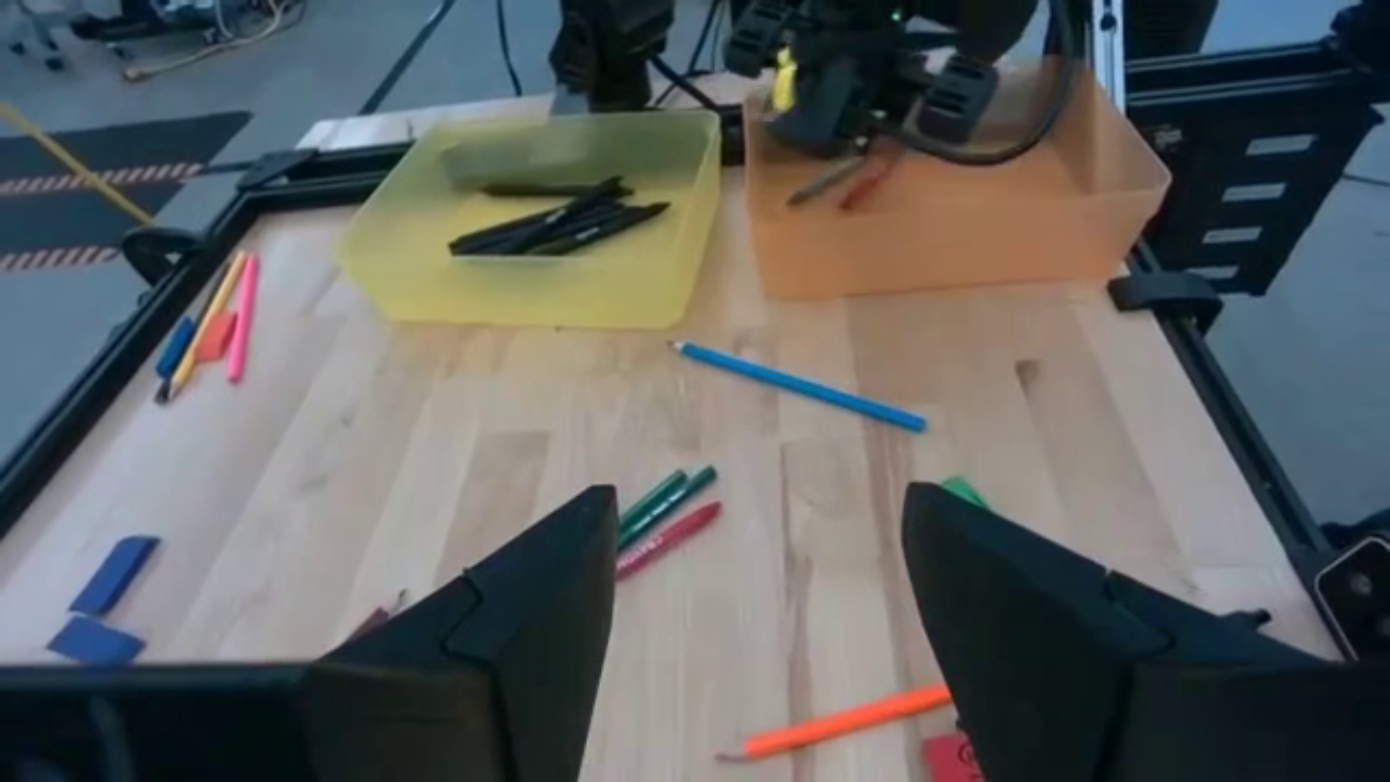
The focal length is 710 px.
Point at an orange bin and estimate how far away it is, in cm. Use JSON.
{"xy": [1026, 220], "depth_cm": 42.7}
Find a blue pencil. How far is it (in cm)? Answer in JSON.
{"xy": [702, 355], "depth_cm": 45.6}
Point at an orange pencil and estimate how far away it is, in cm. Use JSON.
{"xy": [915, 702], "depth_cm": 30.1}
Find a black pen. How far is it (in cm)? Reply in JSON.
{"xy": [630, 220], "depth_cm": 56.2}
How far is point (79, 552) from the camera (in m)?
0.423
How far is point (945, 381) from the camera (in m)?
0.421
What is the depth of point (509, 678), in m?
0.061
